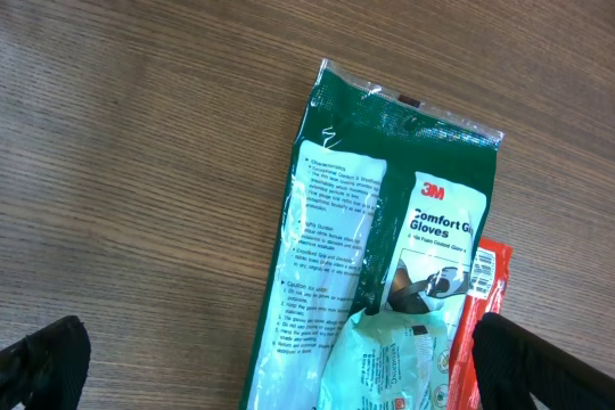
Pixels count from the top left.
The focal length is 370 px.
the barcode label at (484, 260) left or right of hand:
right
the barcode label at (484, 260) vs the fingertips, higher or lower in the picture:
higher
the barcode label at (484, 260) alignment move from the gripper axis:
right: 131 mm, then down: 64 mm
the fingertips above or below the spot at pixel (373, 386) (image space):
above
